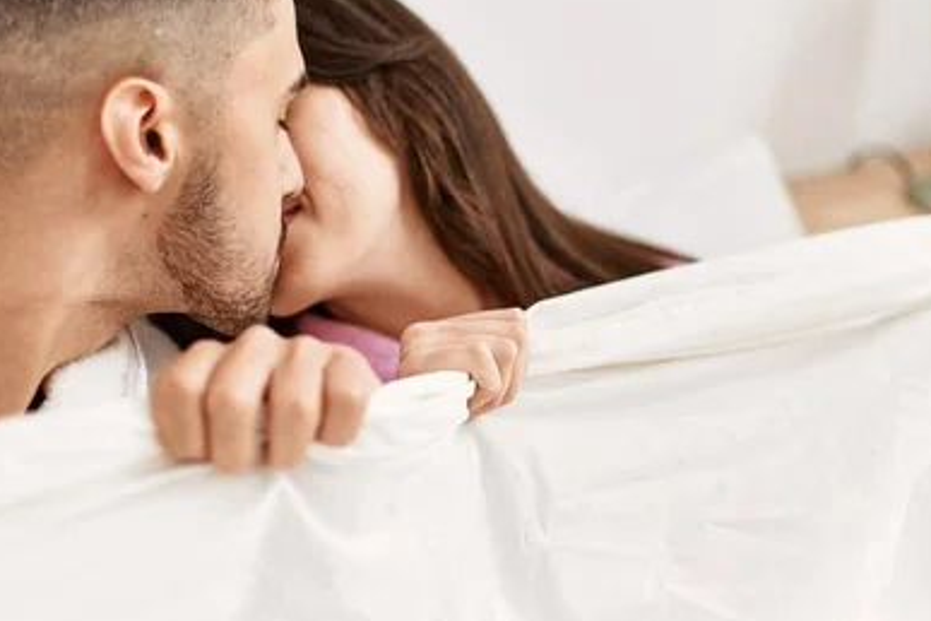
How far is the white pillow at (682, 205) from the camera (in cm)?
153.3
